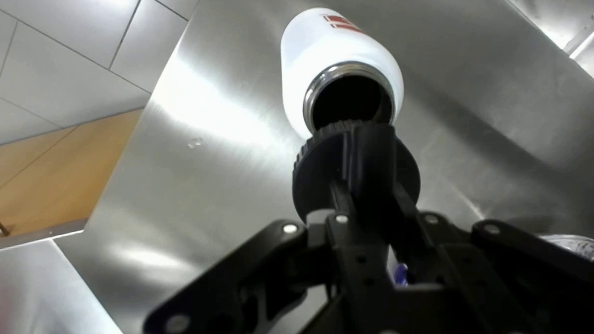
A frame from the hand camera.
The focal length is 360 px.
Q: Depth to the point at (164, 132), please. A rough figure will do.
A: About 19 in.
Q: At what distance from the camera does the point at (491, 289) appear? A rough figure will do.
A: The depth is 3 in.
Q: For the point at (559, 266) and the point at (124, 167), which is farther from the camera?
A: The point at (124, 167), by depth.
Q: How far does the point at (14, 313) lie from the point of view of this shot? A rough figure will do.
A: Somewhere near 25 in.
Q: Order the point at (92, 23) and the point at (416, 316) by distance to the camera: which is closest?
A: Closer: the point at (416, 316)
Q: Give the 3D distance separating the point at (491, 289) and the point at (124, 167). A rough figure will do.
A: The distance is about 20 in.
